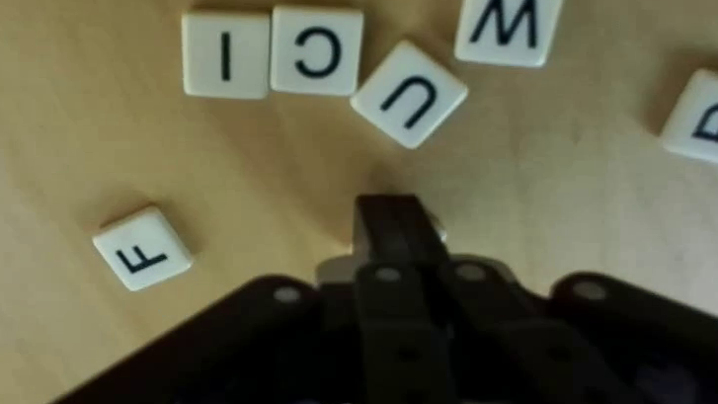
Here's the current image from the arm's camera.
Input: Quick one: depth of the point at (x=481, y=169), in centimeters?
Output: 17.1 cm
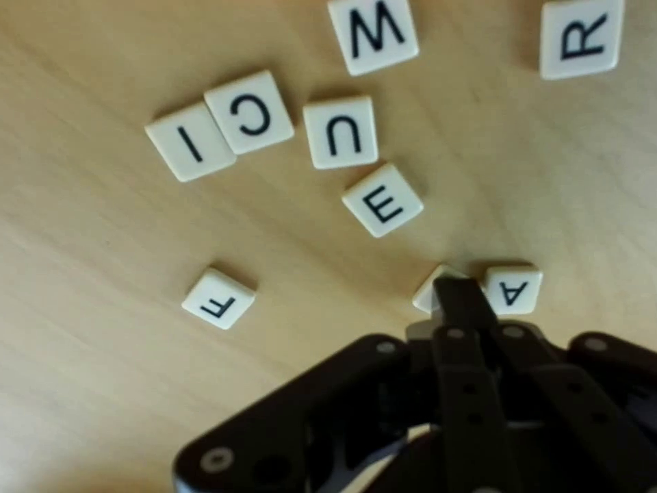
Input: Quick one: depth of the point at (x=508, y=60), in centimeters?
Output: 13.0 cm
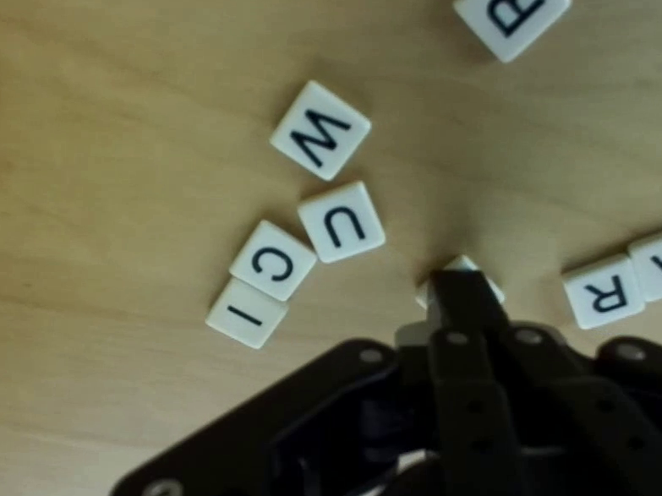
Input: Quick one: depth of the point at (x=498, y=159), in centimeters?
Output: 15.5 cm
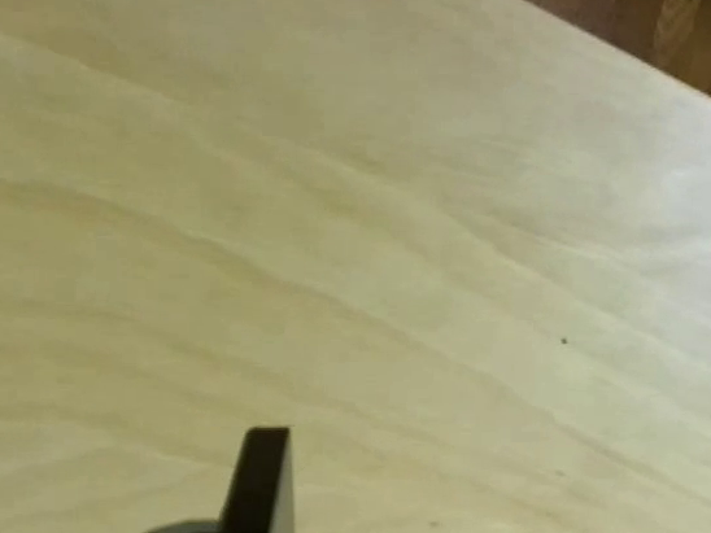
Input: Quick one: depth of the point at (x=55, y=379), in centimeters?
Output: 22.7 cm
